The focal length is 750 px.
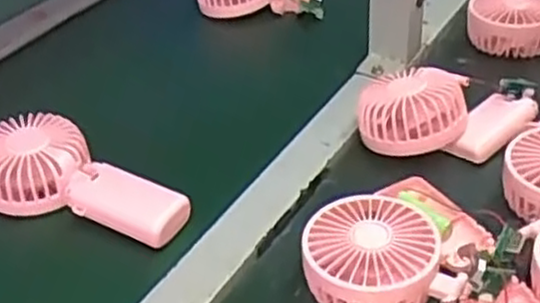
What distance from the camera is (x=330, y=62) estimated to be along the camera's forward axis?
2.562 feet

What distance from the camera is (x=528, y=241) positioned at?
502 millimetres

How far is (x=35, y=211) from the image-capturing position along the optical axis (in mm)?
565

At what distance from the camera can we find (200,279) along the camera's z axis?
1.665 ft

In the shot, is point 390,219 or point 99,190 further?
point 99,190

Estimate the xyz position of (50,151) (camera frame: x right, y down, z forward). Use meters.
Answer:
(-0.168, 0.000, 0.573)

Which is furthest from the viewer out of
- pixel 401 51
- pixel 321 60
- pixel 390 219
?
pixel 321 60

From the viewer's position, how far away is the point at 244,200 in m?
0.562

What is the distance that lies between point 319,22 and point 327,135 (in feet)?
0.739

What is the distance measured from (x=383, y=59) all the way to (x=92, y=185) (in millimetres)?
306

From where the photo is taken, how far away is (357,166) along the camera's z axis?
0.601m

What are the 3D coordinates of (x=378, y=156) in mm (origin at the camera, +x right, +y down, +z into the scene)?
(88, 4, 605)

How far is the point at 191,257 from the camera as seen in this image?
20.59 inches

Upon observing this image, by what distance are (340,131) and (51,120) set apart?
0.236 m

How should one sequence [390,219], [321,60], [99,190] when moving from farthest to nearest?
1. [321,60]
2. [99,190]
3. [390,219]

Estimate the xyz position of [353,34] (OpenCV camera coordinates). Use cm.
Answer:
(8.2, -11.4, 72.7)

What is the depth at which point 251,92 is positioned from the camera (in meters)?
0.859

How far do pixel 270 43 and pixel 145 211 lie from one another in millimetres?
345

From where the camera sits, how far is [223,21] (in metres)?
0.830

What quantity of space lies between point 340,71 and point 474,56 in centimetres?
13.3

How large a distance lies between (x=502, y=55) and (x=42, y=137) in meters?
0.437

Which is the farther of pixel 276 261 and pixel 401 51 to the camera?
pixel 401 51

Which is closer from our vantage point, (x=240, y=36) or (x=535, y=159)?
(x=535, y=159)
